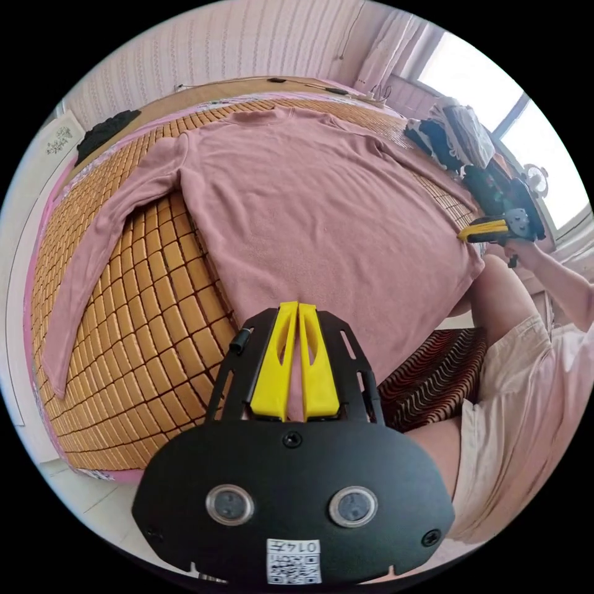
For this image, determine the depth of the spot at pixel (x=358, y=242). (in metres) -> 0.233 m
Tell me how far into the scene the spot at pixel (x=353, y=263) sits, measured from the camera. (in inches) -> 8.7 in
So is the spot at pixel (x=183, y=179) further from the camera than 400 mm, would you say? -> no
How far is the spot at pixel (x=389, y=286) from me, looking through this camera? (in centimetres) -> 22.6 cm
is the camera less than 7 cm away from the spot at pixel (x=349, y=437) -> yes
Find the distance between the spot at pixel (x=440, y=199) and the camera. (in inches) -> 13.8 in
